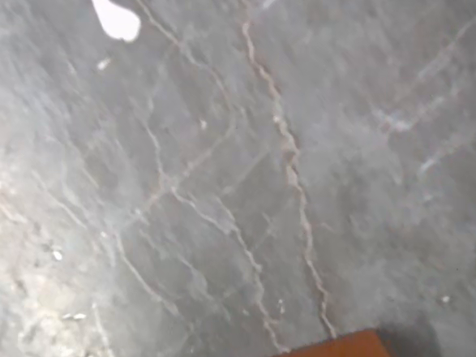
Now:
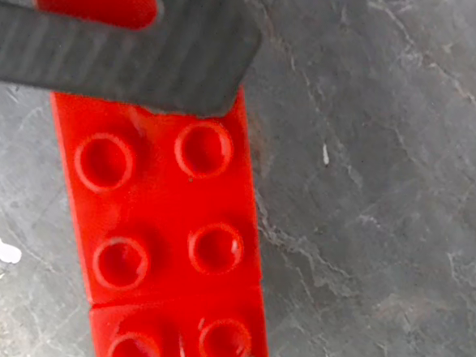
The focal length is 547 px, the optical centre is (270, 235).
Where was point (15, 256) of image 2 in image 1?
[129, 29]
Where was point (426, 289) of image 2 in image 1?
out of view
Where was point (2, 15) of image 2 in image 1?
moved
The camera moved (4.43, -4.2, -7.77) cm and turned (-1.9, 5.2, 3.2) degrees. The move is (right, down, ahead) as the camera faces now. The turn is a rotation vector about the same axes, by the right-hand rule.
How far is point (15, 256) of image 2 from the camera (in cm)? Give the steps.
Same point in image 1: (129, 29)
Lens distortion: small, but non-square pixels can throw off triangulation
Depth ≈ 17.1 cm
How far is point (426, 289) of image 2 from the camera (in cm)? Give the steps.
Same point in image 1: out of view, so can't triangulate
Depth ≈ 18.6 cm
